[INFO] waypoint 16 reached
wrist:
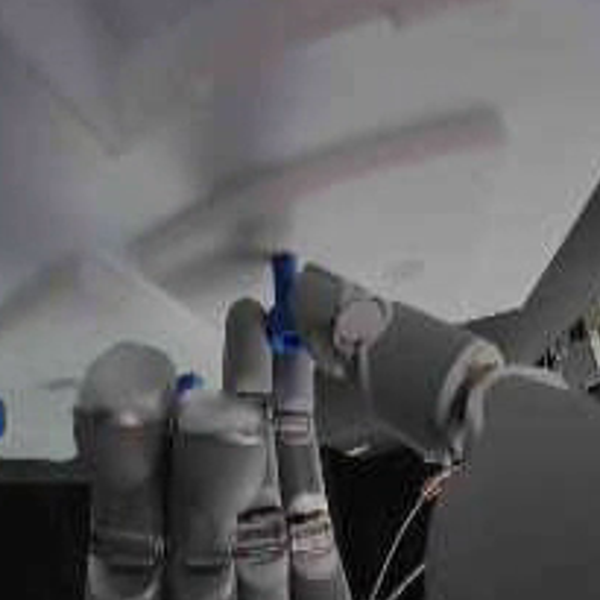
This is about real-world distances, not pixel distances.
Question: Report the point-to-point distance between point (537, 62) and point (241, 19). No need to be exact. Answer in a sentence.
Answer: The real-world distance between point (537, 62) and point (241, 19) is approximately 7 centimeters.

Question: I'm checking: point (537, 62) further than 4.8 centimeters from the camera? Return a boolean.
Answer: True

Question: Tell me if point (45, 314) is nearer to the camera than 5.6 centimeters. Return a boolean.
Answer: False

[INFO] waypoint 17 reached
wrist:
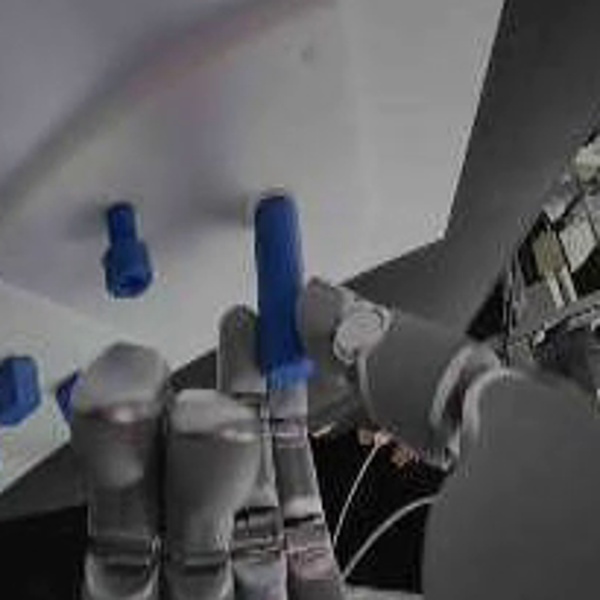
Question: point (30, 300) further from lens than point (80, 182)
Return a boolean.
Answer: True

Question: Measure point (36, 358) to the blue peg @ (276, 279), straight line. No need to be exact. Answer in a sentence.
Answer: The distance from point (36, 358) to the blue peg @ (276, 279) is 11 centimeters.

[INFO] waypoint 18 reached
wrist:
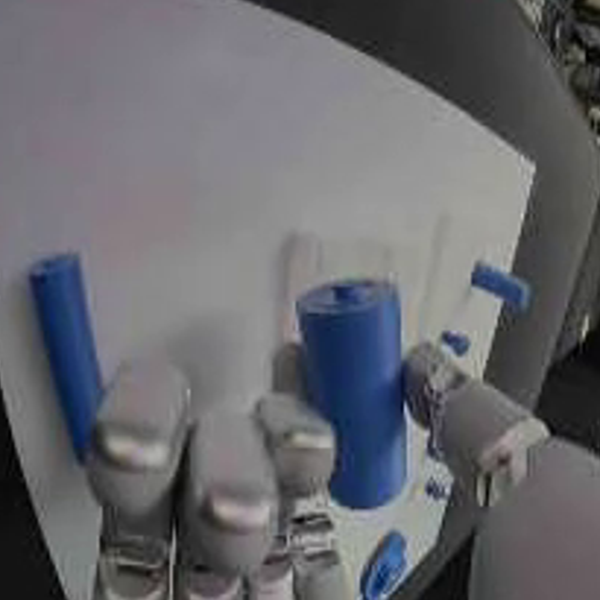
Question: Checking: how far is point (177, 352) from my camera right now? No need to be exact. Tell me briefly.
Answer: In camera coordinates, point (177, 352) has a depth of 14 centimeters.

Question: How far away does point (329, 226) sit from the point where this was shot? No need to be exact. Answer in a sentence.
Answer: From the viewpoint of this photo, point (329, 226) is 18 centimeters away.

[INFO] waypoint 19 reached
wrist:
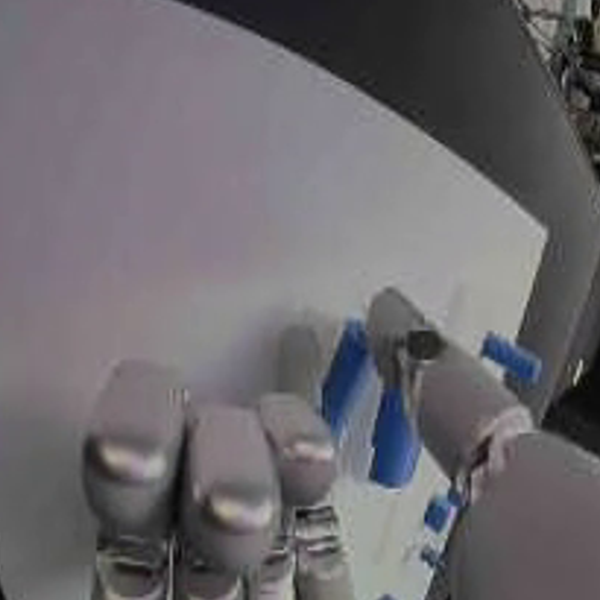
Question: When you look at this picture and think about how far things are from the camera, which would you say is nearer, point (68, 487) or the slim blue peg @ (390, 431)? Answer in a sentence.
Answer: Depth-wise, of point (68, 487) and the slim blue peg @ (390, 431), the nearer is point (68, 487).

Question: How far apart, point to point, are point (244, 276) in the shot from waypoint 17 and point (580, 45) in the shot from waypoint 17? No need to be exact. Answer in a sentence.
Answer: The actual distance between point (244, 276) in the shot from waypoint 17 and point (580, 45) in the shot from waypoint 17 is close to 16 centimeters.

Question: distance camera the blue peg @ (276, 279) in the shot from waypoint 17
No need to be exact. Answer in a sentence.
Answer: The blue peg @ (276, 279) in the shot from waypoint 17 appears at a camera distance of 12 centimeters.

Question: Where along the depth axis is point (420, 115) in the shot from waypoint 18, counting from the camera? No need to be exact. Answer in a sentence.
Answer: The range from the camera to point (420, 115) in the shot from waypoint 18 is 20 centimeters.

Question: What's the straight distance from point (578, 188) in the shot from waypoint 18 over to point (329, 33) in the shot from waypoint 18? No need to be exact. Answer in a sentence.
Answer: In the real scene, point (578, 188) in the shot from waypoint 18 and point (329, 33) in the shot from waypoint 18 are separated by 48 centimeters, point to point.

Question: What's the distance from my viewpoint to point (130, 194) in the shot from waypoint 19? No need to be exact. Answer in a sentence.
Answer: From the lens, point (130, 194) in the shot from waypoint 19 is about 10 centimeters away.

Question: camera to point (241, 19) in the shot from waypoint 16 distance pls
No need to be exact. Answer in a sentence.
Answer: Point (241, 19) in the shot from waypoint 16 has a depth from the camera of 7 centimeters.

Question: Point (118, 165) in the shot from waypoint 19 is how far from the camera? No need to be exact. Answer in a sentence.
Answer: As far as I can tell, point (118, 165) in the shot from waypoint 19 is 9 centimeters from the camera.

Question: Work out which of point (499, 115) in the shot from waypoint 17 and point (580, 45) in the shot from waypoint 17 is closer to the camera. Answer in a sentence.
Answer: Weighing point (499, 115) in the shot from waypoint 17 against point (580, 45) in the shot from waypoint 17 for camera distance, the nearer is point (580, 45) in the shot from waypoint 17.

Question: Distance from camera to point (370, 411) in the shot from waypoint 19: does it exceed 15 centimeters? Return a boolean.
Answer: True

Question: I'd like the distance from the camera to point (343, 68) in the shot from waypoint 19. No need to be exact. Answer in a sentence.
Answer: Point (343, 68) in the shot from waypoint 19 lies at roughly 13 centimeters from the camera.

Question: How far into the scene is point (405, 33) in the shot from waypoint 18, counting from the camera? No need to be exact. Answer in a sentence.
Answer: From where the picture was taken, point (405, 33) in the shot from waypoint 18 is about 18 centimeters away.

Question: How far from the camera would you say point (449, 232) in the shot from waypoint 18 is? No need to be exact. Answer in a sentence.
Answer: Point (449, 232) in the shot from waypoint 18 sits 25 centimeters from the camera.

